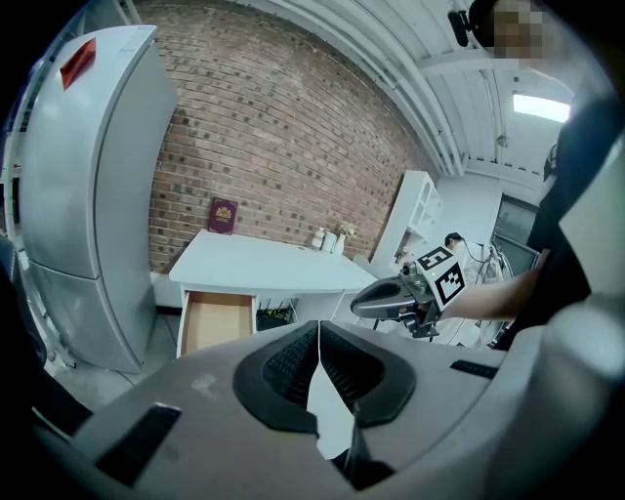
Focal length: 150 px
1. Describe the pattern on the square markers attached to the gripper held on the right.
Black and white blocky pattern
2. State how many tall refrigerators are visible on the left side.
One
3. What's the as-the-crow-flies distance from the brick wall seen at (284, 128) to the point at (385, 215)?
140.2 centimetres.
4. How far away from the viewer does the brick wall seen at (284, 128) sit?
82.6 centimetres.
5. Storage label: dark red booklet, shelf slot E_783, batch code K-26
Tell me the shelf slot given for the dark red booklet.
E_783
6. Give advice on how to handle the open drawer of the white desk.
Push it gently and evenly from the front until it closes.
